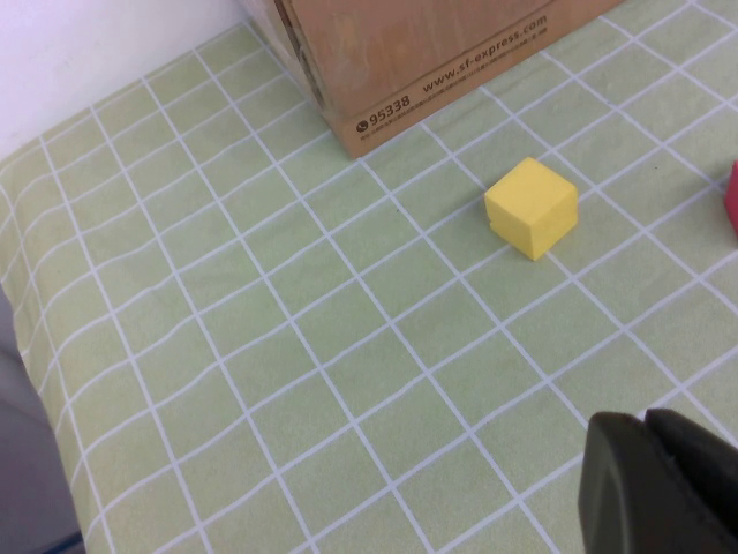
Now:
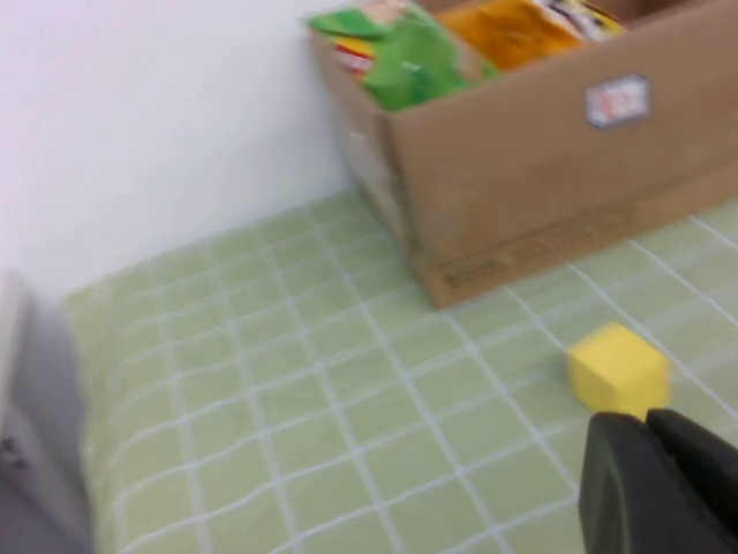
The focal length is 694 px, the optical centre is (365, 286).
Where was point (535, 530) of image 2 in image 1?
[466, 369]
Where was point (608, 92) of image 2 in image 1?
out of view
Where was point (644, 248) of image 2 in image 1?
[556, 61]
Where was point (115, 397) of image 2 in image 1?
[39, 297]
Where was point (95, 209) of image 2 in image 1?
out of view
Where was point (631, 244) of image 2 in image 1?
[541, 57]
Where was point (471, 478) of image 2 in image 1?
[400, 327]
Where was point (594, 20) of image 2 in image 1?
out of view
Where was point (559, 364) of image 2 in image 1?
[478, 201]
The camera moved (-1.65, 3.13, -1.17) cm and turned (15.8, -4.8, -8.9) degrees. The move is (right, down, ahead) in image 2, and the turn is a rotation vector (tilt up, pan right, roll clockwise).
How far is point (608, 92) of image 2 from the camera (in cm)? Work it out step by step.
Same point in image 1: out of view, so can't triangulate
Estimated depth: about 42.3 cm
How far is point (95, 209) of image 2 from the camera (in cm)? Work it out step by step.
Same point in image 1: out of view, so can't triangulate
Estimated depth: about 60.2 cm
